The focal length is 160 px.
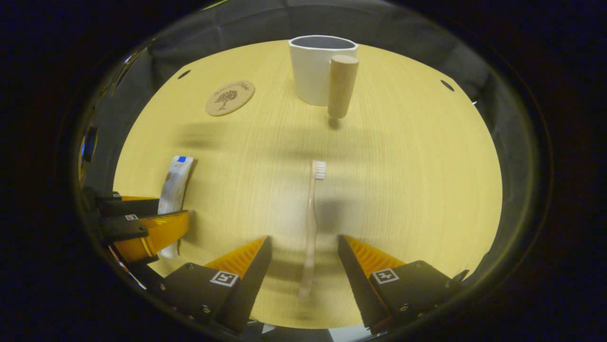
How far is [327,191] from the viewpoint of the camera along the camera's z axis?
0.505 feet

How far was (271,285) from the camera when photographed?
4.99 inches

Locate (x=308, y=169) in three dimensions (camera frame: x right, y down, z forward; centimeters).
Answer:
(0.4, -0.7, 16.1)

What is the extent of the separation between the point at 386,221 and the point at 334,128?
135 mm

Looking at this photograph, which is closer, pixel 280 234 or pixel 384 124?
pixel 280 234

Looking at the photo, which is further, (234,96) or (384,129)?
(234,96)

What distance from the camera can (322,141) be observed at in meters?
0.169

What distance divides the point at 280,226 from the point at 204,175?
0.396ft

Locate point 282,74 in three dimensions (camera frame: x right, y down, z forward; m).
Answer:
(-0.038, -0.200, 0.207)

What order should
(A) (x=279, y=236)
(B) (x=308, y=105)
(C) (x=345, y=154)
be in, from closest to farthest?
(A) (x=279, y=236), (C) (x=345, y=154), (B) (x=308, y=105)

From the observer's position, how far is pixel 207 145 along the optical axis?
17.5 centimetres

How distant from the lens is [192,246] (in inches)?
5.48

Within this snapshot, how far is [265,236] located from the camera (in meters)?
0.140

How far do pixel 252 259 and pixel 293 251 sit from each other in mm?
53

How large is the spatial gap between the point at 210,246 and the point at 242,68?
36.9cm

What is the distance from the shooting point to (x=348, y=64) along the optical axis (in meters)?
0.080

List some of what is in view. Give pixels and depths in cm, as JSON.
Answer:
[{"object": "toothbrush", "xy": [312, 223], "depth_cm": 14.6}]

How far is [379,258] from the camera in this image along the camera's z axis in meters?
0.091
